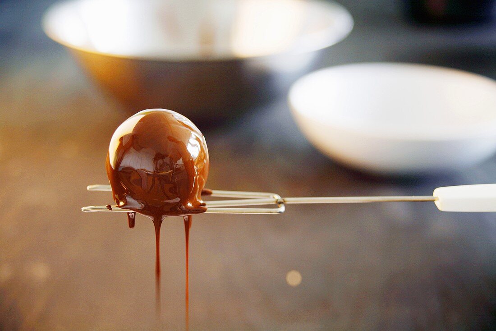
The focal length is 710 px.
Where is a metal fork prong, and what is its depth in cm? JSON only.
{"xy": [207, 211], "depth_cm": 18.9}
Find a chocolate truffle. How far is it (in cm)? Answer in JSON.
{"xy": [158, 164], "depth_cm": 19.1}
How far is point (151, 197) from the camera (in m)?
0.197
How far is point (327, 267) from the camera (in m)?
0.247
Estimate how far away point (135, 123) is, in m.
0.194
